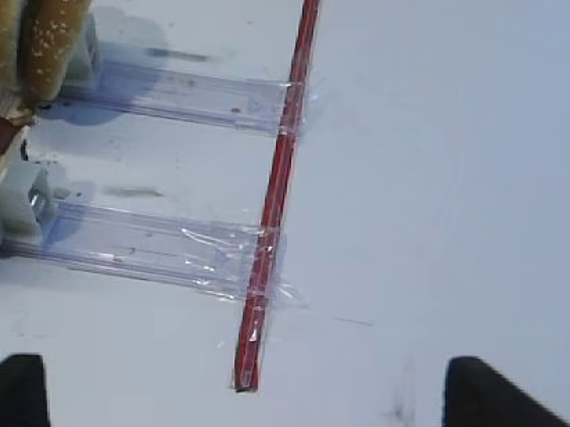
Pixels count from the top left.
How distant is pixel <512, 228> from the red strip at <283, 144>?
Around 12.5 centimetres.
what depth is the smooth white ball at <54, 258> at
This image doesn't seem to have a smooth white ball in it.
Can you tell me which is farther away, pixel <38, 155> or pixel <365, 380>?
I think pixel <38, 155>.
